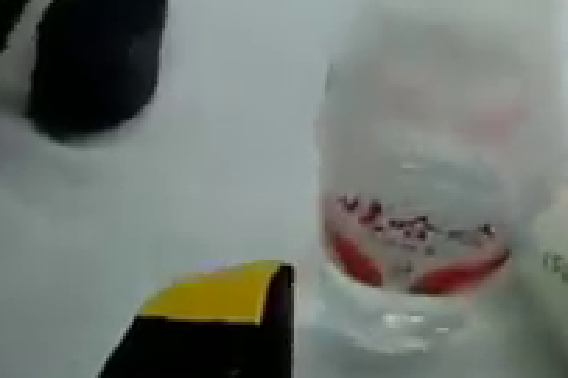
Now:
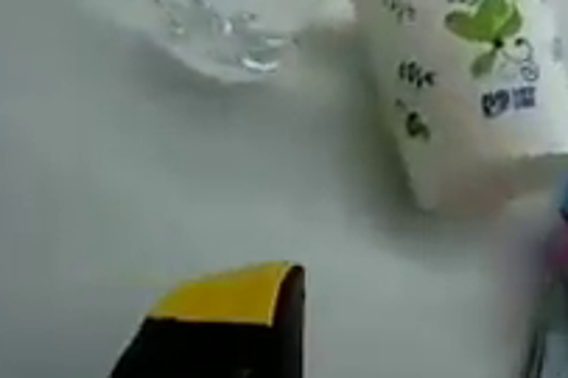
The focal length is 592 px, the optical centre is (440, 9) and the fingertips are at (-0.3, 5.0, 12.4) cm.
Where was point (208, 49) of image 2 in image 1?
[383, 336]
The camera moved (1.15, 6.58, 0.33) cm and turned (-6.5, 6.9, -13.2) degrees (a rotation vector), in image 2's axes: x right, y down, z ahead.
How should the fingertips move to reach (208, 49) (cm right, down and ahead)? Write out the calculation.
Match in image 1: (383, 336)
Lens distortion: too large to triangulate
Depth by eye ~ 17.4 cm
Right of the camera ~ -7.2 cm
Down from the camera ~ 1.2 cm
From the fingertips = (right, down, depth) - fingertips = (-7.2, 1.2, 17.4) - (-0.3, 5.0, 12.4) = (-6.9, -3.8, 5.0) cm
Between the fingers? no
